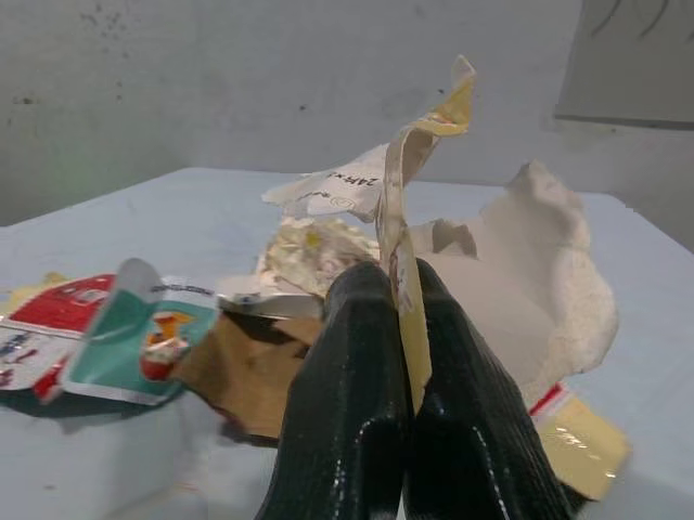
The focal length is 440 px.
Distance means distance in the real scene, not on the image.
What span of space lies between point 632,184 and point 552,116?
208 mm

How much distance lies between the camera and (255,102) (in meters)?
0.858

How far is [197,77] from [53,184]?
40.1 centimetres

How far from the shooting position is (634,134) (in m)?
0.788

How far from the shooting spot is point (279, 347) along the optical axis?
0.281 metres

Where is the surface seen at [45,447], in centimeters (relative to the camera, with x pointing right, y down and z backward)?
(-14.2, 9.2, -20.9)

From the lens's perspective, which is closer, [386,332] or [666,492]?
[386,332]

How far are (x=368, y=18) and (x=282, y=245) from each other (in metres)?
0.625

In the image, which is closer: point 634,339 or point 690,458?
point 690,458

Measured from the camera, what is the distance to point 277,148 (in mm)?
873

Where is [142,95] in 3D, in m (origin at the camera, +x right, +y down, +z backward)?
(-0.398, -0.310, -0.865)

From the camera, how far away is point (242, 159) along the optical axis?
0.880 m

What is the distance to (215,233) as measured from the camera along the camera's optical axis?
19.61 inches

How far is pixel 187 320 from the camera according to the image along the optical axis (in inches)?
10.49

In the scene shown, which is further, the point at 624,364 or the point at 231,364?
the point at 624,364

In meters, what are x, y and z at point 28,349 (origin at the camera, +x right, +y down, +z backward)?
(-0.181, 0.055, -0.252)

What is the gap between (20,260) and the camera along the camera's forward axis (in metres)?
0.415

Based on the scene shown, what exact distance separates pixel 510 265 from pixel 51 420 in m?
0.234

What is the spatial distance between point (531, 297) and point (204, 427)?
0.174 m

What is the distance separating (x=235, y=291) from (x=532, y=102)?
0.703m

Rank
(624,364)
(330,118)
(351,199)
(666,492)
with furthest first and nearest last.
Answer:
(330,118) → (624,364) → (666,492) → (351,199)

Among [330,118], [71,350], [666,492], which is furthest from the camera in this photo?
[330,118]

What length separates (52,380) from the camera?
0.223 m
